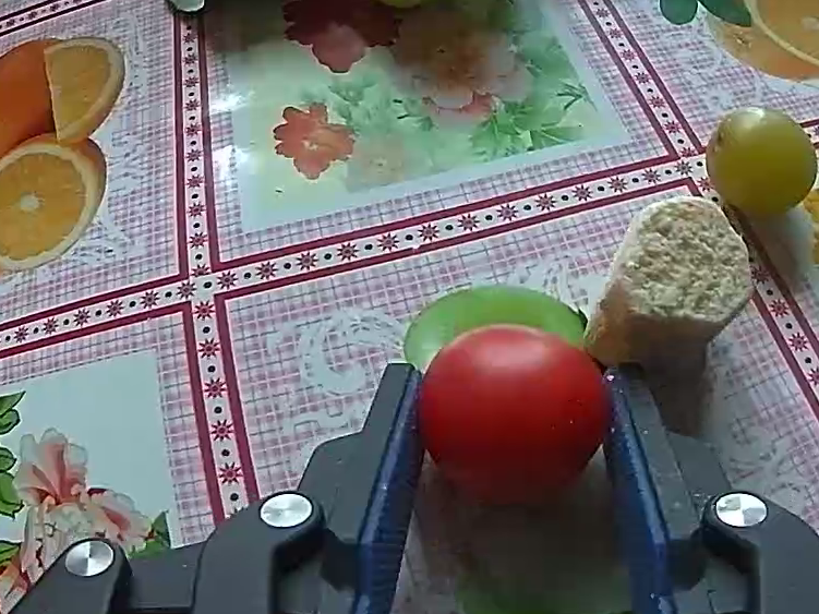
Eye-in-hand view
**Question:** Before I do anything, I need to know how wide the red tomato at (510, 401) is.
A: 6.1 centimetres
B: 3.1 centimetres
C: 11.9 centimetres
**Answer:** B

